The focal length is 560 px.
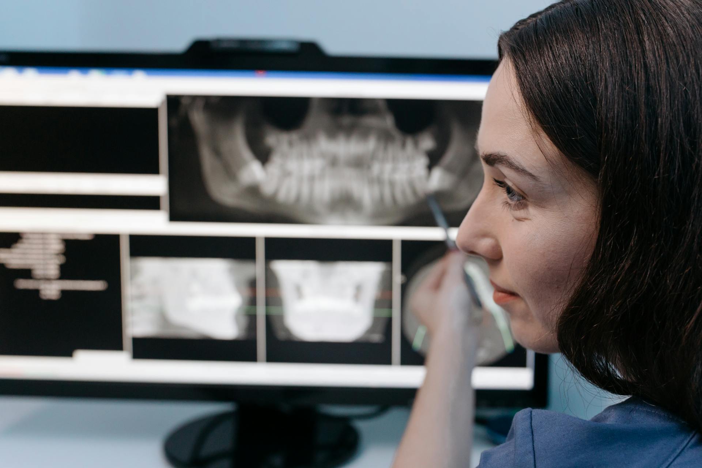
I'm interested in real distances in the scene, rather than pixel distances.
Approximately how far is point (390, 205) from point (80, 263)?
1.25 ft

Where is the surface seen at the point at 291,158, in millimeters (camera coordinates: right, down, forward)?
(-70, -90, 670)

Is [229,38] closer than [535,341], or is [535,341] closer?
[535,341]

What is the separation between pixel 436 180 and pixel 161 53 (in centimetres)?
35

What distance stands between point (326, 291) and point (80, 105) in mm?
365

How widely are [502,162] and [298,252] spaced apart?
1.13 ft

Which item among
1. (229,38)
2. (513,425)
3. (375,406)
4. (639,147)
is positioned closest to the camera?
(639,147)

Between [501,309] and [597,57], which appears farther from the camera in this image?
[501,309]

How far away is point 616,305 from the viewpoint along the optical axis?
1.18 ft

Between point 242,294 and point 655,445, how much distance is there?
474 millimetres

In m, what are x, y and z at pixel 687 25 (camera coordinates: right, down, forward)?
(0.20, -0.13, 0.34)

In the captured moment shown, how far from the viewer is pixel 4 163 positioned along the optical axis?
675 mm

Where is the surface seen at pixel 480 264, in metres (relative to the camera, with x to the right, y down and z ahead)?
(0.16, 0.04, 0.70)

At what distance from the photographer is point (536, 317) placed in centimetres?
42

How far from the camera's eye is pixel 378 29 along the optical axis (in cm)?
85

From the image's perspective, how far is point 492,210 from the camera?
0.44 metres

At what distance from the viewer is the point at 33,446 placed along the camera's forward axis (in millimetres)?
704

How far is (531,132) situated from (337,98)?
12.8 inches

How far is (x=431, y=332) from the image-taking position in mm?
640

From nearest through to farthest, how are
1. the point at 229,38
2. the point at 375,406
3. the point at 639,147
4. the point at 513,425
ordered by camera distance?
the point at 639,147 < the point at 513,425 < the point at 229,38 < the point at 375,406

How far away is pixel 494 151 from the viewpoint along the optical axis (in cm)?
40

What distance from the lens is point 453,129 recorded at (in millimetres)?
661
